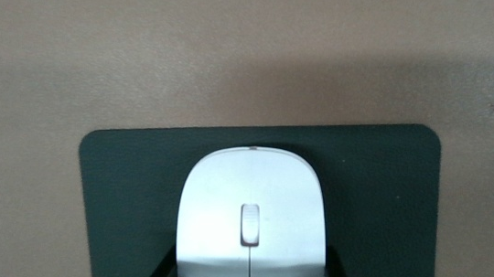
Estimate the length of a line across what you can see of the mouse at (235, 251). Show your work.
True span ≈ 6.0 cm
Edges: (176, 251), (325, 251)
Span in pixels = 325 − 176 = 149 px
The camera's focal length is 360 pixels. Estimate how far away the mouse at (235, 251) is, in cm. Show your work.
Depth = focal length × true span / span in pixels = 360 × 6.0 / 149 = 14.5 cm
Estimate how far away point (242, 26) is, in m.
0.153
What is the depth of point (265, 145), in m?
0.159
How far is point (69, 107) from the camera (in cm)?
16.1
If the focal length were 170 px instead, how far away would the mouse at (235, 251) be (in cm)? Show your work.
Depth = focal length × true span / span in pixels = 170 × 6.0 / 149 = 6.8 cm
